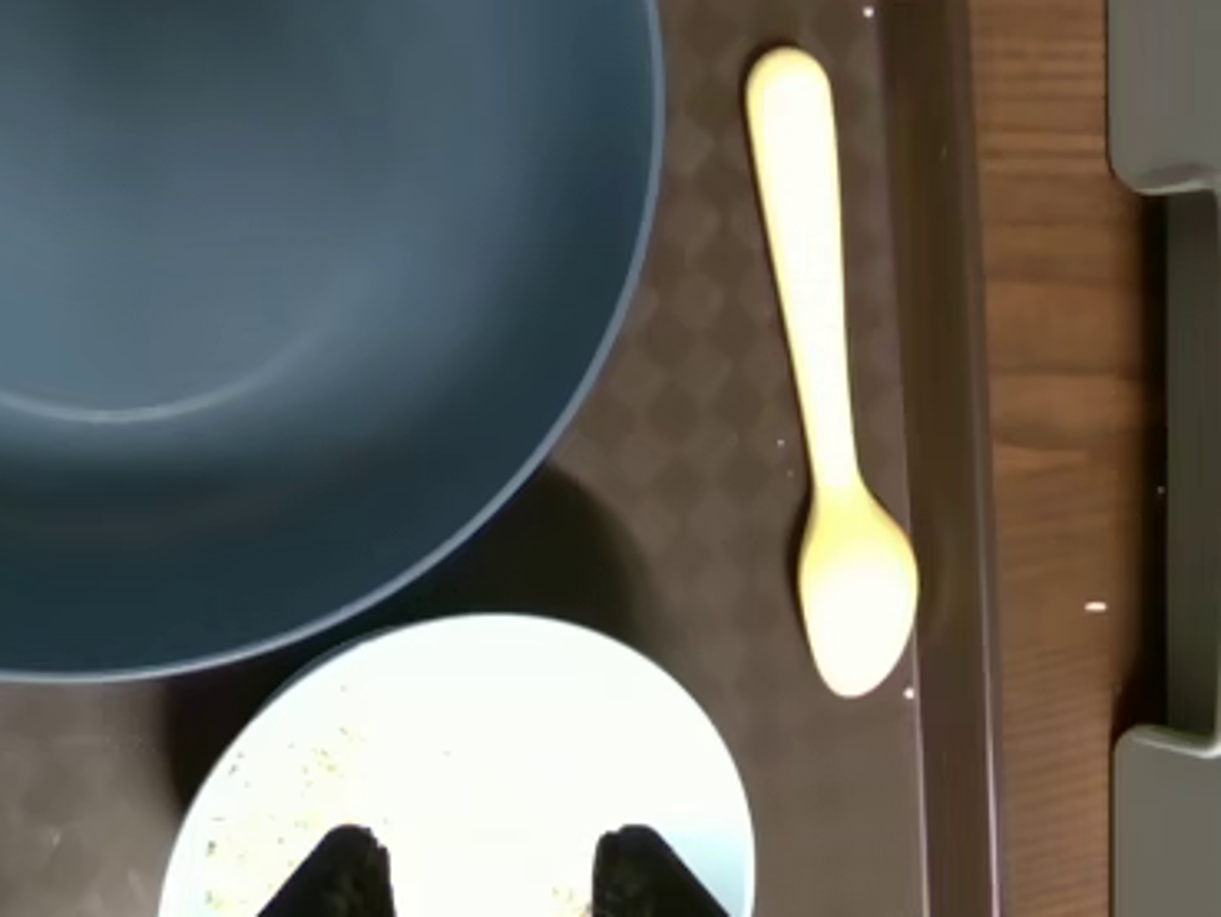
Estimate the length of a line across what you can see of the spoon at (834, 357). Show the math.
True size ≈ 15.8 cm
Endpoints: (802, 54), (869, 690)
Size in pixels = √((869 − 802)² + (690 − 54)²) = 640 px
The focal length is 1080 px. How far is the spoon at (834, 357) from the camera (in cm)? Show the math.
Depth = focal length × true size / size in pixels = 1080 × 15.8 / 640 = 26.7 cm
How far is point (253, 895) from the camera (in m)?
0.23
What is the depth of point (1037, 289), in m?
0.29
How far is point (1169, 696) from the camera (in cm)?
30.4
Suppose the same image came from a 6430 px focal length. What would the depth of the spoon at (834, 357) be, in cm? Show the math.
Depth = focal length × true size / size in pixels = 6430 × 15.8 / 640 = 158.7 cm
